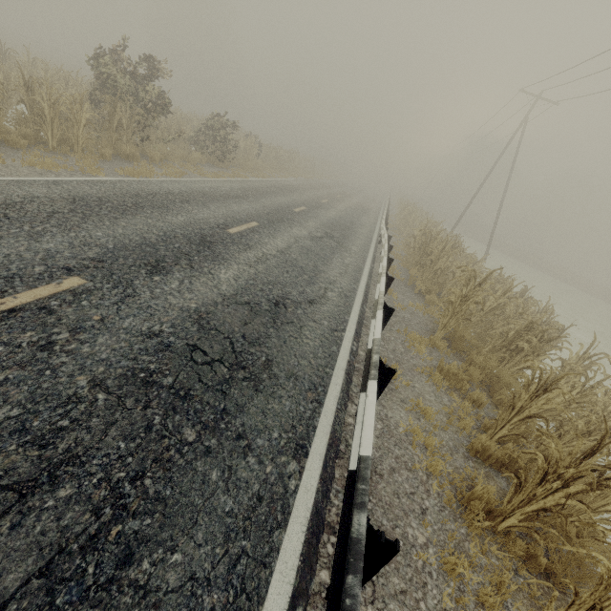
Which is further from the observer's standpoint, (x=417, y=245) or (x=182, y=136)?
(x=182, y=136)

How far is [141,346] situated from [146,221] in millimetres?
3910

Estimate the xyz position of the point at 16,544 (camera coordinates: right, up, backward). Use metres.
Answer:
(-1.72, -1.42, -1.81)

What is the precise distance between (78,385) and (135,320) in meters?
1.12

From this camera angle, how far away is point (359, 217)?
744 inches

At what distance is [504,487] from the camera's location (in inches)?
161

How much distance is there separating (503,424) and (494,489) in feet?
4.34

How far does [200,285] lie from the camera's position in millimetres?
5000

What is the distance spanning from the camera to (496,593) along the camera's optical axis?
9.43 feet

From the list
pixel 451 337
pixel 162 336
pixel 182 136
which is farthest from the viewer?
pixel 182 136

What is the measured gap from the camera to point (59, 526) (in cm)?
196

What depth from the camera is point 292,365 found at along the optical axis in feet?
14.0

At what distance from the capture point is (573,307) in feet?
88.6

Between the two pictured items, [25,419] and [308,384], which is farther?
[308,384]

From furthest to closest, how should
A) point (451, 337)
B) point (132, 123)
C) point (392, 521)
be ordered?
point (132, 123) > point (451, 337) > point (392, 521)

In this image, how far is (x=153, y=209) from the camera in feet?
23.3

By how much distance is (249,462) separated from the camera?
2.84 metres

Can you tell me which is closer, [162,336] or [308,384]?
[162,336]

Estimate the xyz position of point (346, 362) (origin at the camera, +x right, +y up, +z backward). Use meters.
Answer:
(0.65, -0.92, -4.93)

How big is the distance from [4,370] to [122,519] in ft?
5.55

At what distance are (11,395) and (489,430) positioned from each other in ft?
19.9
